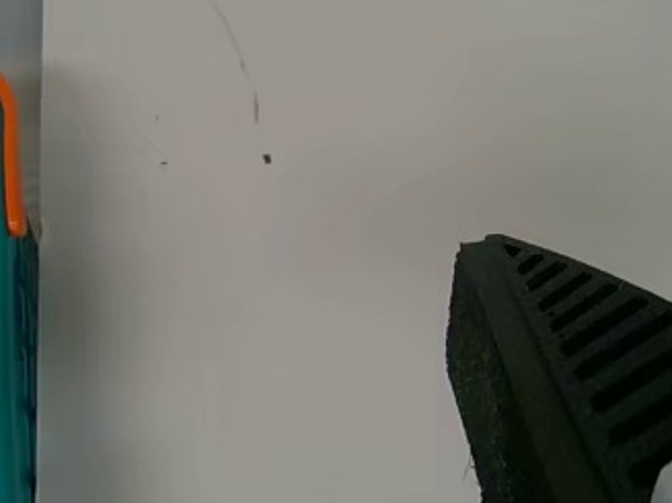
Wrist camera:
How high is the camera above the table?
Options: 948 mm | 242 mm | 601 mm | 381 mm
381 mm
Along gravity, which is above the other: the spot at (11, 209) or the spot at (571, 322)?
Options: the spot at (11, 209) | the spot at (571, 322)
the spot at (571, 322)
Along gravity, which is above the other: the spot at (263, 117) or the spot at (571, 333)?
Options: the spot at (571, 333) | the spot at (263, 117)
the spot at (571, 333)
